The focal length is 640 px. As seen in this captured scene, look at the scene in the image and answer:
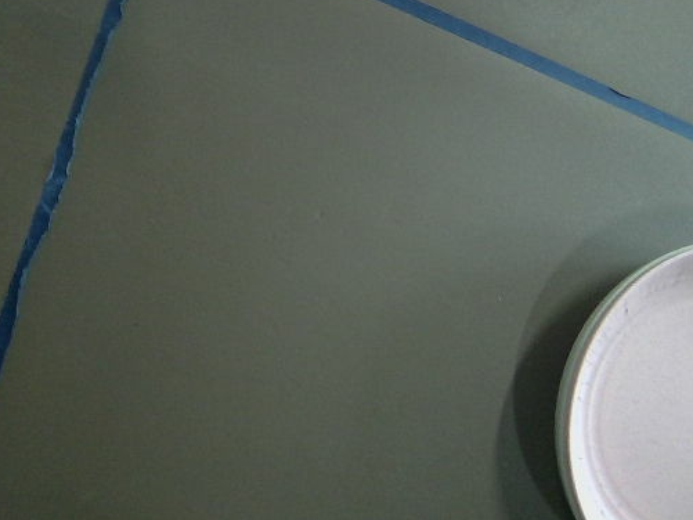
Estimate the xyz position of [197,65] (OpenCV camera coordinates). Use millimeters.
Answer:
(-83, -108, 353)

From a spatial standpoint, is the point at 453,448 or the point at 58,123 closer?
the point at 58,123

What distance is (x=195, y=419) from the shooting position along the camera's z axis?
35.7 centimetres

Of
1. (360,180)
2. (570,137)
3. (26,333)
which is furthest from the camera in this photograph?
(570,137)

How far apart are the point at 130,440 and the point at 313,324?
0.119 meters

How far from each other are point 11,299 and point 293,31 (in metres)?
0.213

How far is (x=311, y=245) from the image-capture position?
371 mm

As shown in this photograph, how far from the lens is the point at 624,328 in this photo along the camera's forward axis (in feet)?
1.351

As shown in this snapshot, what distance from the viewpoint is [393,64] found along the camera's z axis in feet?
1.249

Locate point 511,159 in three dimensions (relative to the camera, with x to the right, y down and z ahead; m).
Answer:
(0.102, -0.062, 0.402)

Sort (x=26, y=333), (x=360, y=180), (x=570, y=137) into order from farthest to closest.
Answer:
(x=570, y=137) → (x=360, y=180) → (x=26, y=333)

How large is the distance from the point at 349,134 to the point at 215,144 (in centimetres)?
7.8

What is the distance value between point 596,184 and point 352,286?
174 millimetres

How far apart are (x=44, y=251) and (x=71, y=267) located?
16 millimetres

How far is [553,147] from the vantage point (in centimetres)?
40.9

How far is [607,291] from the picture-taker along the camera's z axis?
1.383 ft

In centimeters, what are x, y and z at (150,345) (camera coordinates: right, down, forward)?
(-10.8, 4.7, 35.1)

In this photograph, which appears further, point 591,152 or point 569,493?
point 591,152

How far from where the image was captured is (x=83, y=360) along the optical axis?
34.2 centimetres

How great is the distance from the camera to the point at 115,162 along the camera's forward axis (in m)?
0.344

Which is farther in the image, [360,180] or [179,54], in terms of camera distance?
[360,180]

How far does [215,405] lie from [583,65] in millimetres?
308

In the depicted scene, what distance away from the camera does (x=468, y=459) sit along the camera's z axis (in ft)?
1.313
